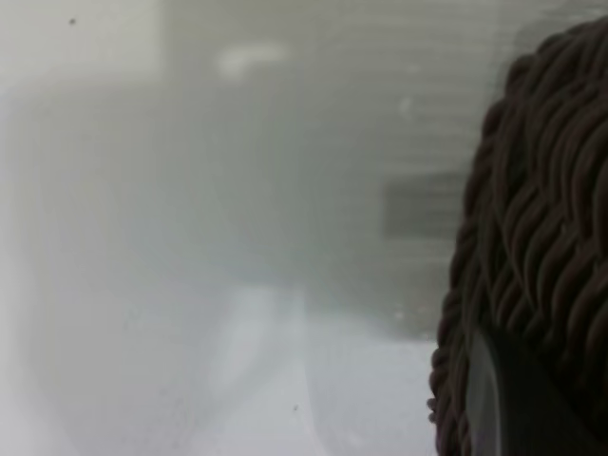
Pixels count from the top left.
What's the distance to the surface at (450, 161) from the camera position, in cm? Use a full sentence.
The camera is separated from the surface at (450, 161) by 20.6 cm.
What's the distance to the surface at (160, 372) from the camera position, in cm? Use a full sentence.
The camera is separated from the surface at (160, 372) by 21.4 cm.
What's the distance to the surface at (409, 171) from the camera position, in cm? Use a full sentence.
The camera is separated from the surface at (409, 171) by 20.5 cm.
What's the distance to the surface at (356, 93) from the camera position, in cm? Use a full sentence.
The camera is separated from the surface at (356, 93) by 19.1 cm.
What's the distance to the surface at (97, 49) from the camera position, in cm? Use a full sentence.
The camera is separated from the surface at (97, 49) by 17.2 cm.
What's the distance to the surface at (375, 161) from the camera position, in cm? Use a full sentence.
The camera is separated from the surface at (375, 161) by 20.1 cm.
